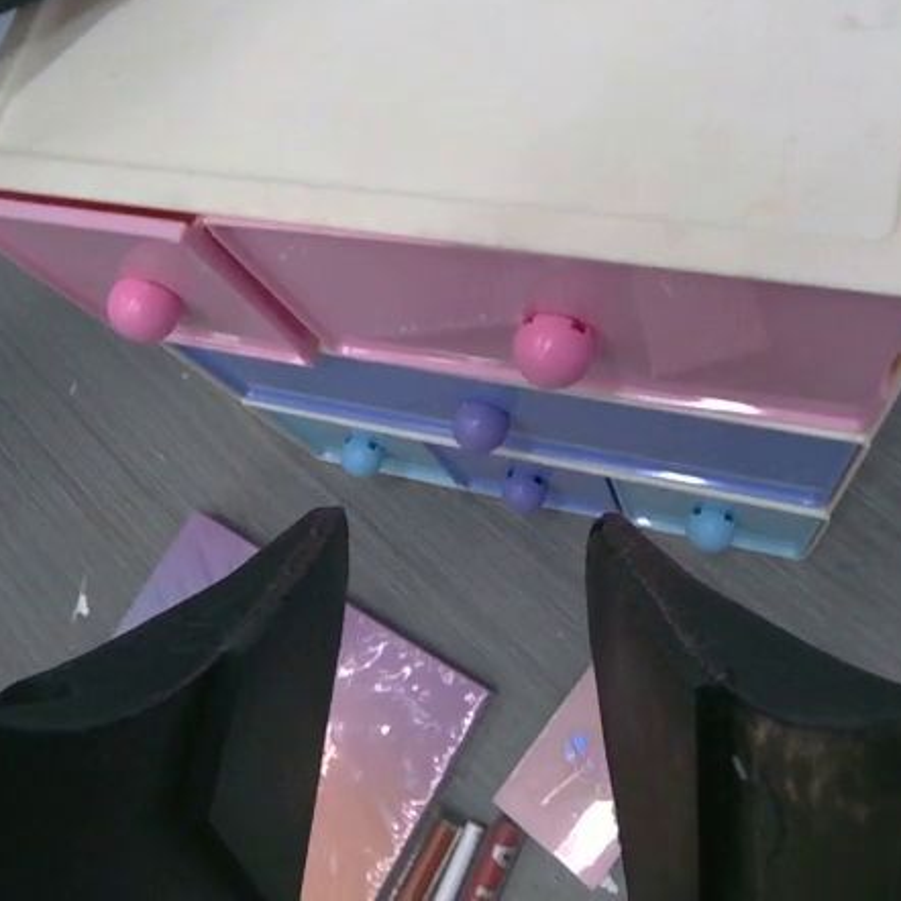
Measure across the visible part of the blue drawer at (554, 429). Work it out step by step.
Real span ≈ 21.0 cm
Edge pixels: (211, 372), (842, 478)
Apparent span = √((842 - 211)² + (478 - 372)²) = 640 px
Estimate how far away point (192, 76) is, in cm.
20.9
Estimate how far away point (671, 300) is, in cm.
17.5
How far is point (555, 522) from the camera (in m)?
0.395
